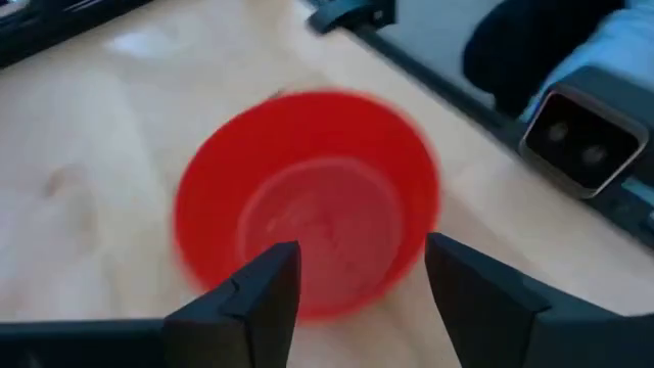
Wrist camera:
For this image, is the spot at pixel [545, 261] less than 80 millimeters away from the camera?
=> No.
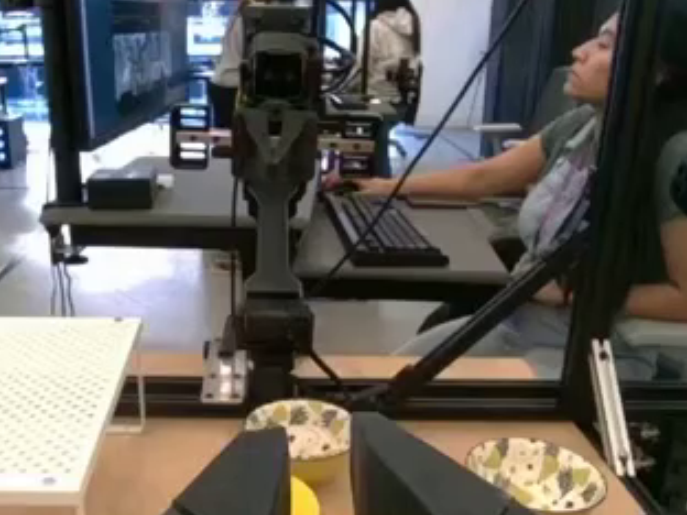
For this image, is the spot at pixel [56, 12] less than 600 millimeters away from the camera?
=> No.
